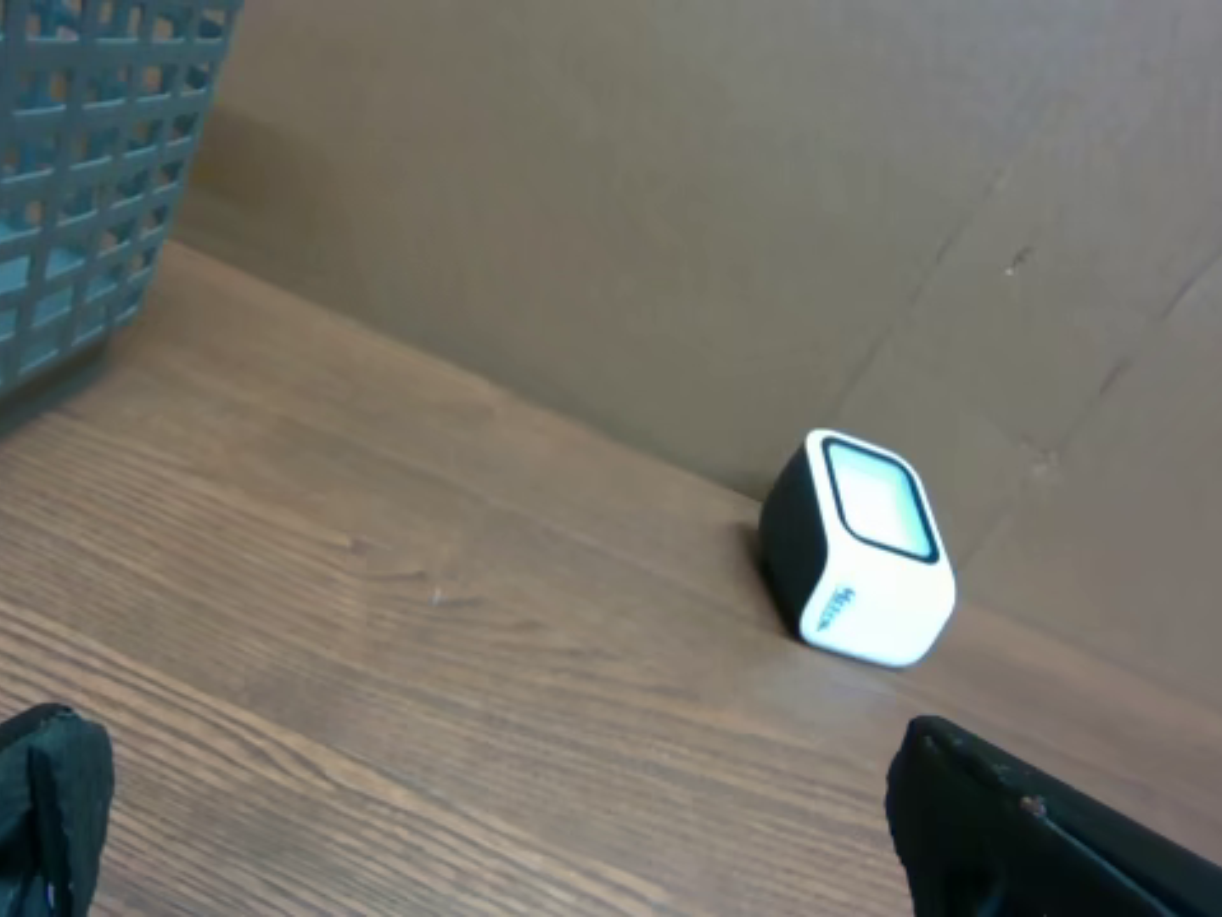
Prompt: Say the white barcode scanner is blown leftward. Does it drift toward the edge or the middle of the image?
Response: the middle

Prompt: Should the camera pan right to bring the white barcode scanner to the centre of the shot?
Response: yes

